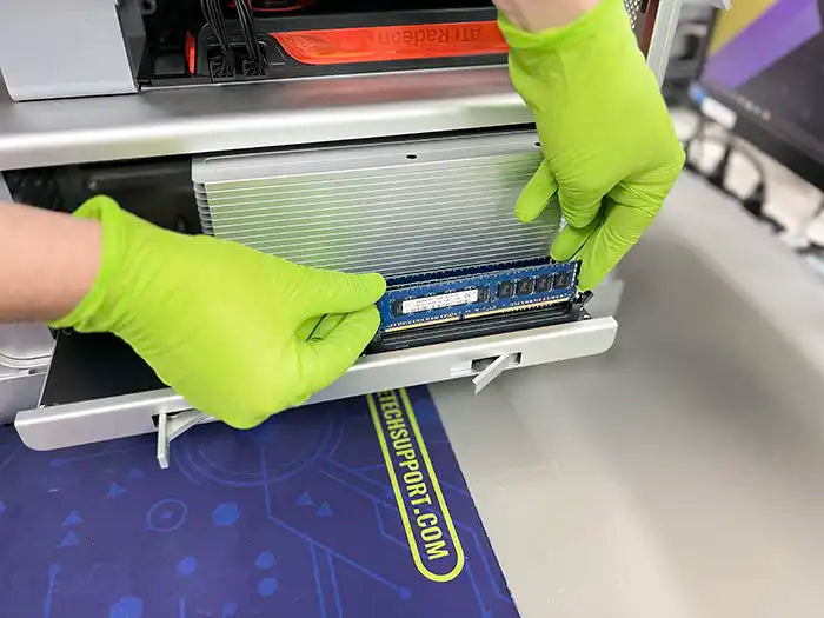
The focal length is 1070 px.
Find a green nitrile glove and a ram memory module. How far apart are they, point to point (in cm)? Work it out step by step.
Green nitrile glove: pixel (223, 317), depth ~ 60.9 cm
Ram memory module: pixel (476, 301), depth ~ 71.4 cm
Difference across the image ~ 15.0 cm
Depth difference = 71.4 - 60.9 = 10.5 cm
Distance = sqrt(difference across the image**2 + depth difference**2) = sqrt(15.0**2 + 10.5**2) = 18.3 cm
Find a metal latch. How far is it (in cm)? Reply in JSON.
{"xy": [174, 431], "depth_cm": 68.8}
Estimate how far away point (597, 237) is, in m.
0.712
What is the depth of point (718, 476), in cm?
76.4
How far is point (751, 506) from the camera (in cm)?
74.3
